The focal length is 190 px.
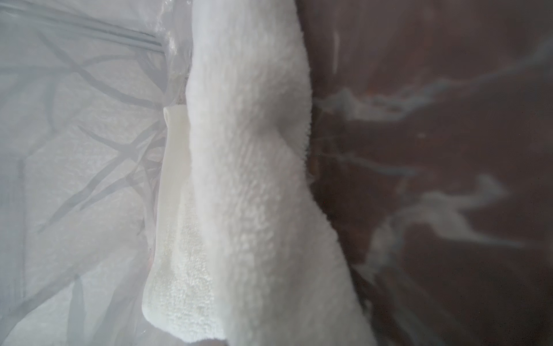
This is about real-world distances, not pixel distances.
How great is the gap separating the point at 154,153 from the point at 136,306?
41.1cm

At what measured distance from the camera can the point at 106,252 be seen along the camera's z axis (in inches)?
20.55

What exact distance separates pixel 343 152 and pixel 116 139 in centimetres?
66.6

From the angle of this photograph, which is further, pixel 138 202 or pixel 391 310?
pixel 138 202

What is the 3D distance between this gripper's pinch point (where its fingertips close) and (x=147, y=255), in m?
0.624

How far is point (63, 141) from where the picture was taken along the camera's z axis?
0.487m

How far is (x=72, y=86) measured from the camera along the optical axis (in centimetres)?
49.9

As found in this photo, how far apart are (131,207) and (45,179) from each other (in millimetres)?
186

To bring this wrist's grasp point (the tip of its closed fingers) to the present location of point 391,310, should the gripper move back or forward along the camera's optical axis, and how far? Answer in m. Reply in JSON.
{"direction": "back", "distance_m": 0.038}

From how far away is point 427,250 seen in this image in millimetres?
49

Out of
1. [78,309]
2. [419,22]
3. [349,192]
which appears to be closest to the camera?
[419,22]

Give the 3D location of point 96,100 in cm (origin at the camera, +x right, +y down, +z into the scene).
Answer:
(-47.4, -18.4, 52.2)

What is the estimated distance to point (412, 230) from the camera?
5.1 cm

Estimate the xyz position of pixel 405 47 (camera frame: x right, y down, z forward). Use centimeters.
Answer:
(3.5, -3.0, 5.0)

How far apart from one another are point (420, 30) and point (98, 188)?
2.269ft

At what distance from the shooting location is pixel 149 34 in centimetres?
55.8

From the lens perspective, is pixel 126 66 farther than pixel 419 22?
Yes

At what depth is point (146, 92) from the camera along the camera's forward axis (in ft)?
1.908

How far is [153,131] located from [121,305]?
0.467 metres

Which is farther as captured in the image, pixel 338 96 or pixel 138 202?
pixel 138 202

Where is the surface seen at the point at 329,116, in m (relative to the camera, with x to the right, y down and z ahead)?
(0.022, -0.020, 0.073)

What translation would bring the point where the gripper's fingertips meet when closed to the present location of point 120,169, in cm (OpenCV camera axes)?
(-42.7, -6.1, 45.0)

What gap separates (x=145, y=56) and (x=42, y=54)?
0.220m

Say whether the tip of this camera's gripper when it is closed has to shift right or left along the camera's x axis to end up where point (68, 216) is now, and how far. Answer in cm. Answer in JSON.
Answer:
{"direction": "left", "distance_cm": 51.1}

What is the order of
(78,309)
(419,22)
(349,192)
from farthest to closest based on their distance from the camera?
(78,309), (349,192), (419,22)

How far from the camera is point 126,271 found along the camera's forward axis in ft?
1.780

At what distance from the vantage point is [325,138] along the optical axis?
7.5cm
